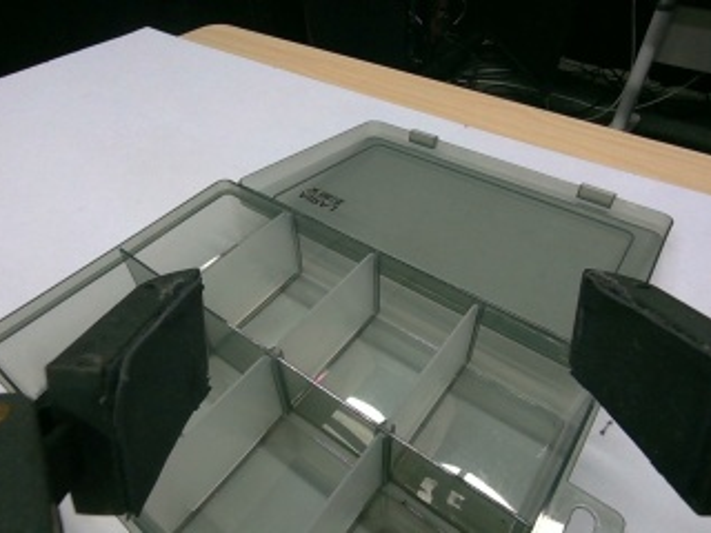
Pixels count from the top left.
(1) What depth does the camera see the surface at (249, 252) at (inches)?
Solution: 8.5
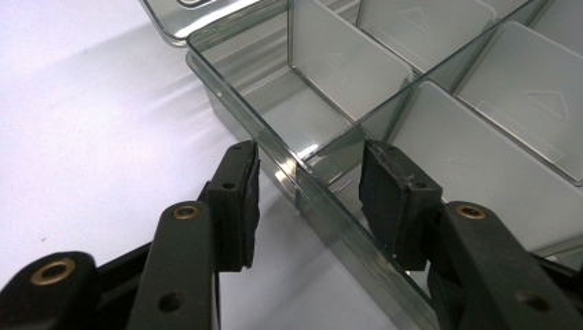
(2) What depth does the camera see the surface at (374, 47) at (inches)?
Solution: 3.9
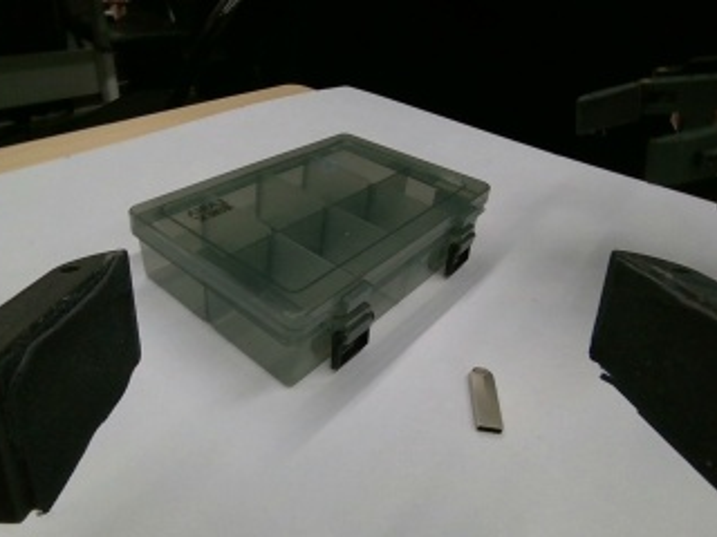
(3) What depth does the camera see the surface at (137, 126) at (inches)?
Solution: 21.0
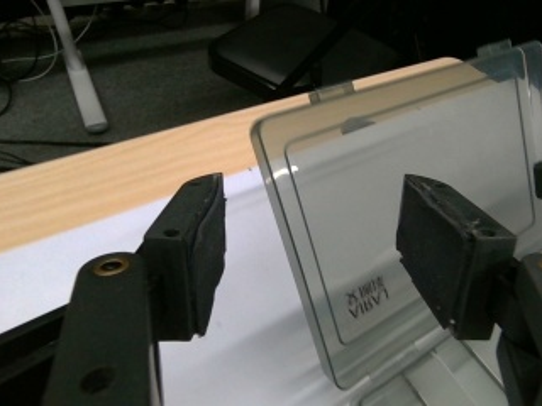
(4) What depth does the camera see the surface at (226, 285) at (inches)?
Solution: 9.6
